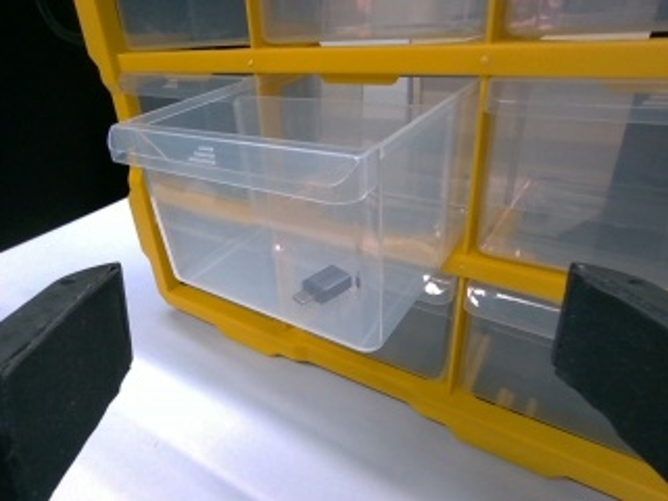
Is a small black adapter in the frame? yep
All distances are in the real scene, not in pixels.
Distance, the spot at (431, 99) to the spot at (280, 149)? 3.7 inches
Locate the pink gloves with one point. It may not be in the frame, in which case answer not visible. not visible
